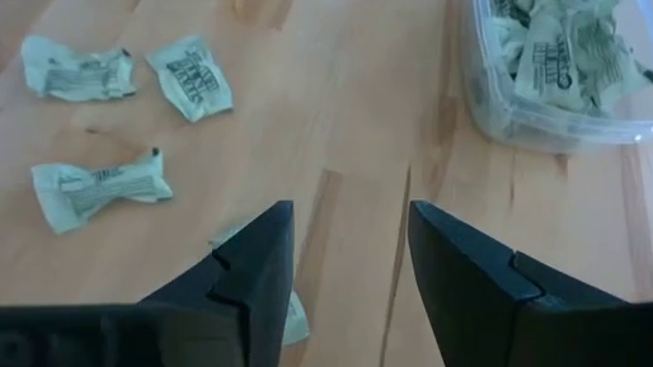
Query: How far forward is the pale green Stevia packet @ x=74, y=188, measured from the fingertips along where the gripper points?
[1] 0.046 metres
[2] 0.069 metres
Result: 2
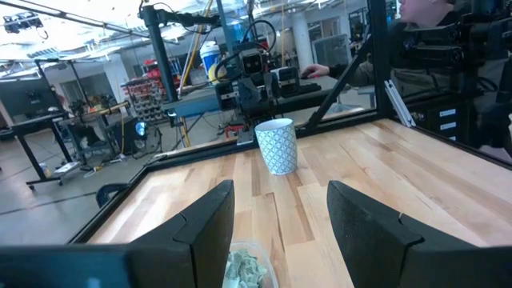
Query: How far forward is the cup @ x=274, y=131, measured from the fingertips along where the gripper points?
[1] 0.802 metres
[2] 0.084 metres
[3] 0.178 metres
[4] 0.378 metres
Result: 4
